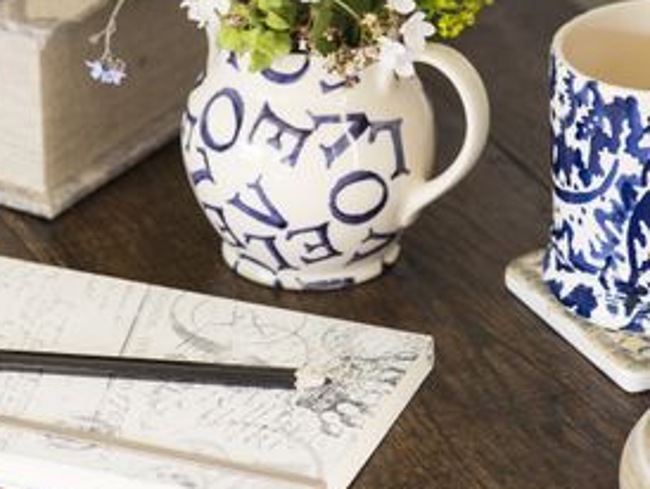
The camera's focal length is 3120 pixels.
**Question:** What's the depth to the mug handle at (473, 124), in m?
**Answer:** About 1.27 metres.

**Question:** What's the depth to point (281, 84), in m?
**Answer:** About 1.25 metres.

**Question:** Report the depth value at point (338, 103). (Unit: m)
**Answer:** About 1.25 metres.

**Question:** At what distance from the camera does point (29, 84) appear, in m?
**Answer:** About 1.35 metres.

**Question:** Tell me how far into the scene point (570, 202) sits, measured from the camera. (Unit: m)
**Answer:** About 1.25 metres.

